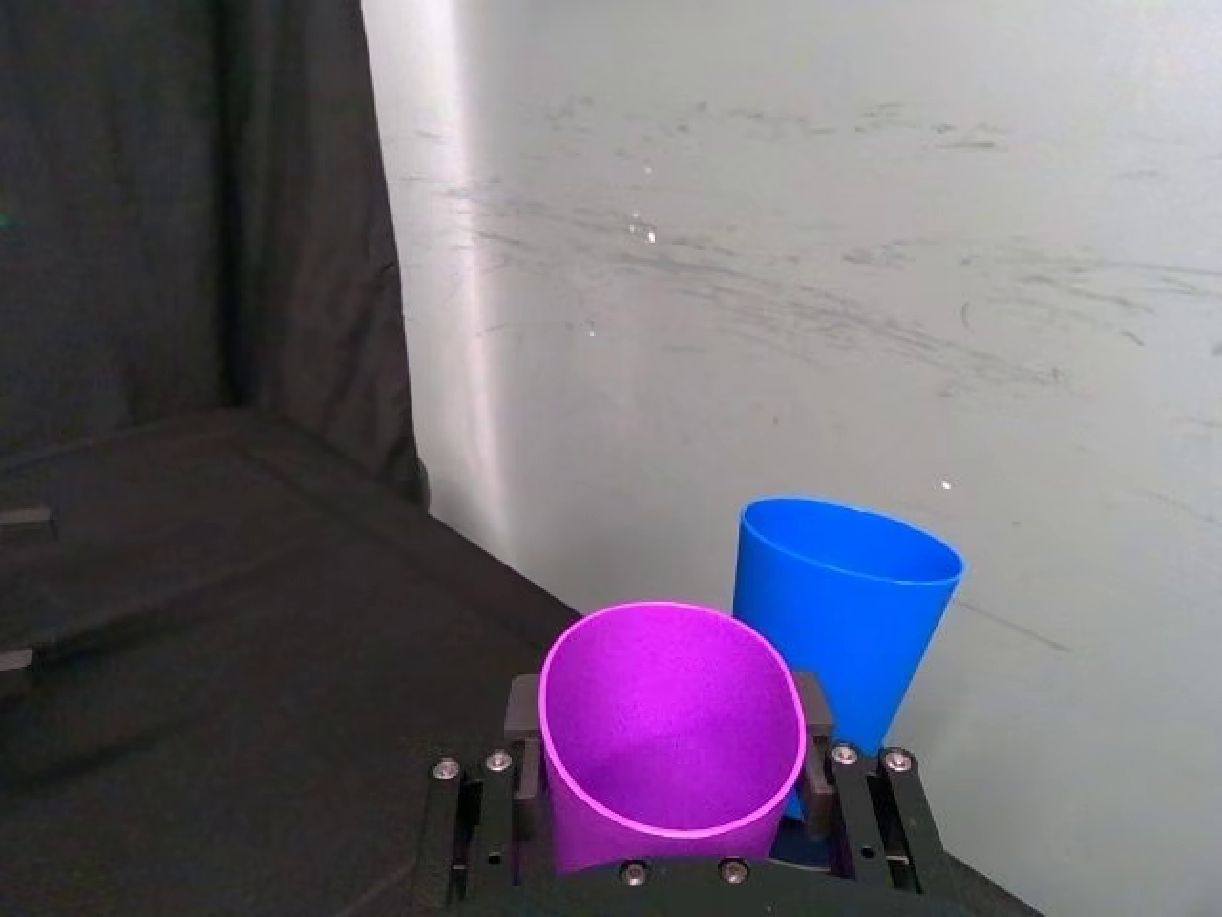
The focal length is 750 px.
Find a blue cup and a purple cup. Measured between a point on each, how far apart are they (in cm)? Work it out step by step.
Blue cup: pixel (846, 587), depth: about 20.4 cm
Purple cup: pixel (673, 721), depth: about 17.2 cm
Difference in the image plane: about 5.6 cm
Depth difference = 20.4 - 17.2 = 3.2 cm
Distance = sqrt(difference in the image plane^2 + depth difference^2) = sqrt(5.6^2 + 3.2^2) = 6.4 cm
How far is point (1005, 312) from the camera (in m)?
0.498
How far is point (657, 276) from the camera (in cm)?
72.5
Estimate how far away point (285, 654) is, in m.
0.438
